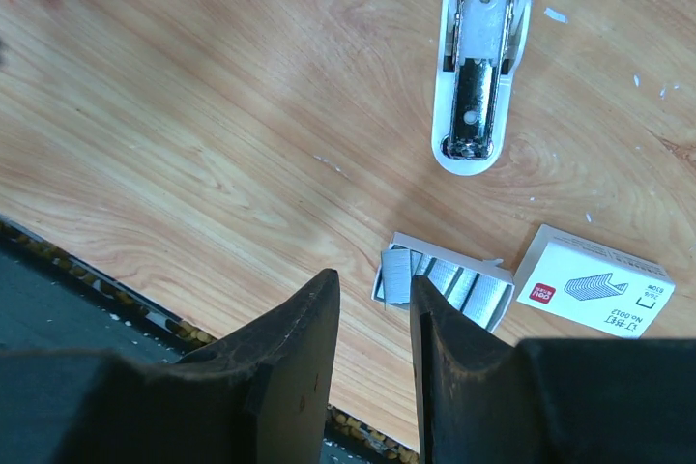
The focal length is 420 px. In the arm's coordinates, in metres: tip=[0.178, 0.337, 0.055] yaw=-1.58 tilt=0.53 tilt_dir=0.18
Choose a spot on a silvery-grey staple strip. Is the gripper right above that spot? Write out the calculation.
Silvery-grey staple strip: pixel (394, 256)
Spot straight below the gripper: (382, 251)
Gap right in the image ~ 0.006 m
Gap up in the image ~ -0.003 m
Image right, in the arm's axes = (cos(yaw), sin(yaw)) = (cos(-1.58), sin(-1.58)) = (-0.009, -1.000)
Image up, in the arm's axes = (-sin(yaw), cos(yaw)) = (1.000, -0.009)
Move = gap right * image right + gap up * image up = 0.006 * (-0.009, -1.000) + (-0.003) * (1.000, -0.009) = (-0.003, -0.006) m
Target = tip + move = (0.178, 0.337) + (-0.003, -0.006) = (0.175, 0.331) m
Distance to move = sqrt((-0.003)**2 + (-0.006)**2) = 0.007 m
Lined up (within 0.02 m)? 0.007 < 0.02, so yes
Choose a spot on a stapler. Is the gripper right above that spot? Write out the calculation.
Stapler: pixel (482, 24)
Spot straight below the gripper: (382, 251)
Gap right in the image ~ 0.035 m
Gap up in the image ~ 0.083 m
Image right, in the arm's axes = (cos(yaw), sin(yaw)) = (cos(-1.58), sin(-1.58)) = (-0.009, -1.000)
Image up, in the arm's axes = (-sin(yaw), cos(yaw)) = (1.000, -0.009)
Move = gap right * image right + gap up * image up = 0.035 * (-0.009, -1.000) + 0.083 * (1.000, -0.009) = (0.083, -0.036) m
Target = tip + move = (0.178, 0.337) + (0.083, -0.036) = (0.261, 0.301) m
Distance to move = sqrt(0.083**2 + (-0.036)**2) = 0.090 m
Lined up (within 0.02 m)? 0.090 >= 0.02, so no
